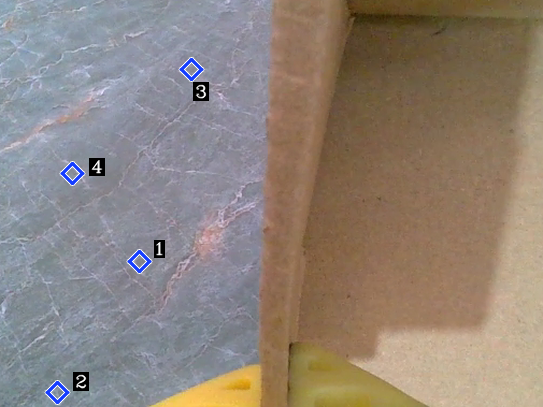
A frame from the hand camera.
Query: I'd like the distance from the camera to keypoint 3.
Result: approx. 230 millimetres
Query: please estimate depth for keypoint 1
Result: approx. 168 millimetres
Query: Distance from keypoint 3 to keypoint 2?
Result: approx. 166 millimetres
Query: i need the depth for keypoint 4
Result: approx. 190 millimetres
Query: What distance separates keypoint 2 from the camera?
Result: approx. 141 millimetres
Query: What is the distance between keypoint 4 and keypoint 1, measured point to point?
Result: approx. 57 millimetres
